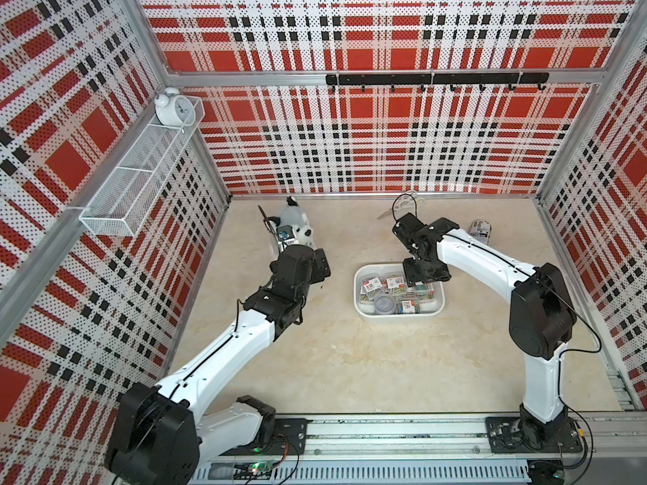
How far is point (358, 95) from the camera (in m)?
0.987
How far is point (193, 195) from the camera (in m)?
1.077
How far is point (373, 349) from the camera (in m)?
0.884
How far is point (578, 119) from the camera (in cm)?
102.3
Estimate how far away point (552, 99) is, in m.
0.991
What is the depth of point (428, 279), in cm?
81.4
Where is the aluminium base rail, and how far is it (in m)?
(399, 452), 0.741 m
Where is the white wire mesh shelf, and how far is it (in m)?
(122, 207), 0.695 m
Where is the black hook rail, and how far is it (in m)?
(421, 79), 0.904 m
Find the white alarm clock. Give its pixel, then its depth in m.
(172, 109), 0.811 m
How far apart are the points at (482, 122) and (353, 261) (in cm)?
60.1
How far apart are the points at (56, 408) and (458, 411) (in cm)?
80.5
